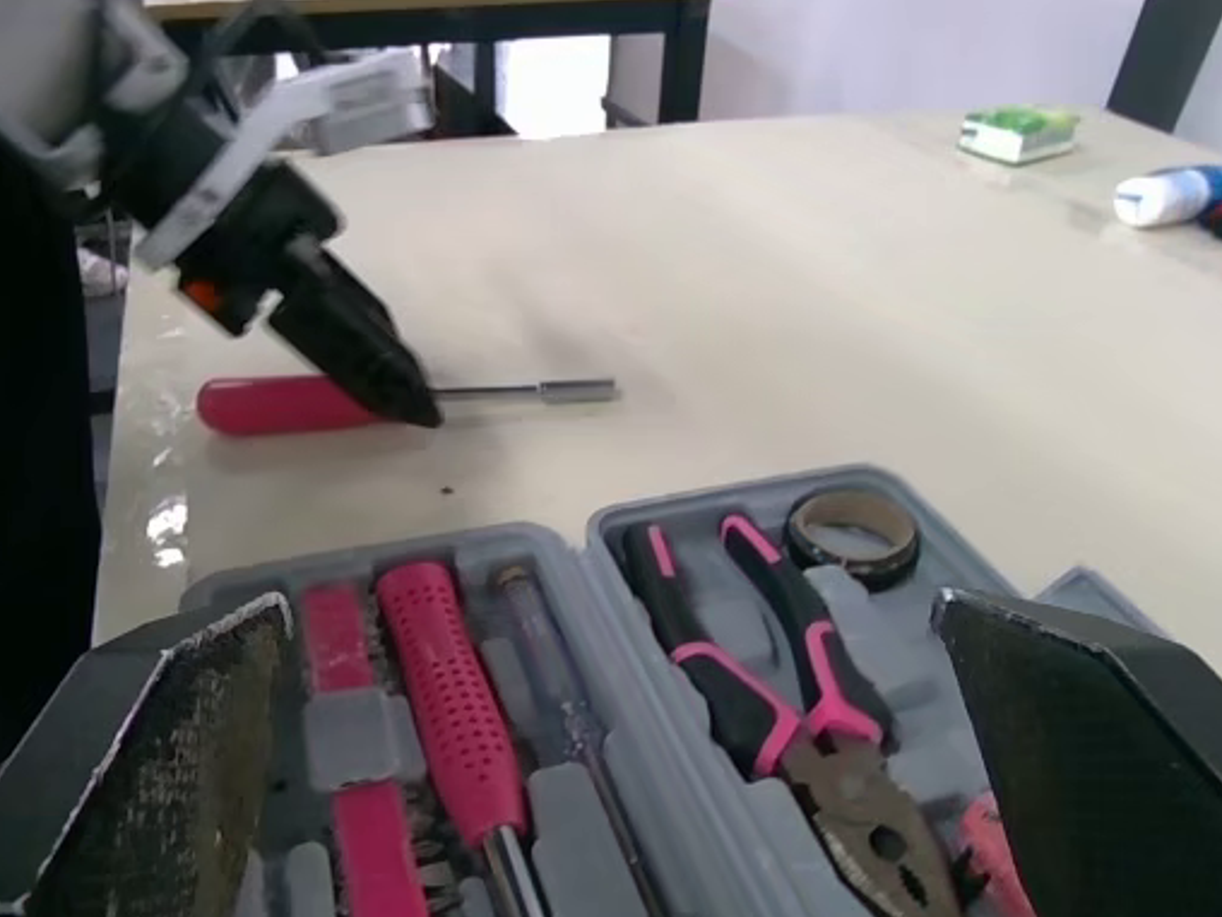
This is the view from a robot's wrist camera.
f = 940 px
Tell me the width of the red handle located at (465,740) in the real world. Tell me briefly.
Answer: Close to 21 millimeters.
